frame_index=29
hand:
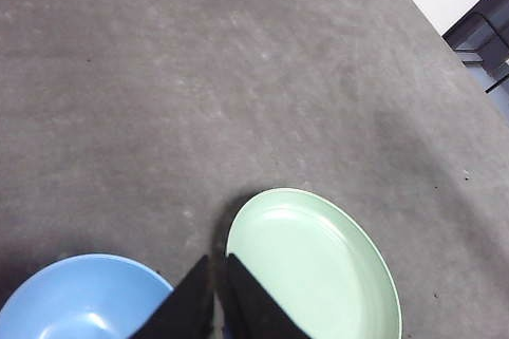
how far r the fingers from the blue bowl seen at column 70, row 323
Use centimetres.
26.6
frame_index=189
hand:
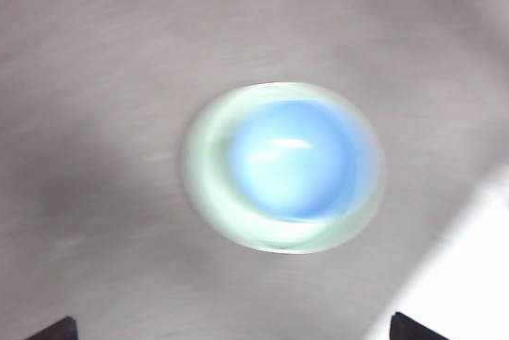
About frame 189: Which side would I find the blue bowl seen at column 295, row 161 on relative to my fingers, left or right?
right
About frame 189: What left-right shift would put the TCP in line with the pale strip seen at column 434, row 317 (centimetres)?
21.5 to the right
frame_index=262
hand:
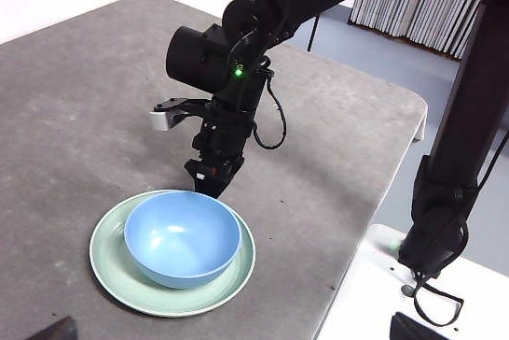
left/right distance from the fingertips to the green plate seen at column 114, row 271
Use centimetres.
14.4 to the left
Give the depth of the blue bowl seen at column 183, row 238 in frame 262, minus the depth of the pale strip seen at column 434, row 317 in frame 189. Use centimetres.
9.1
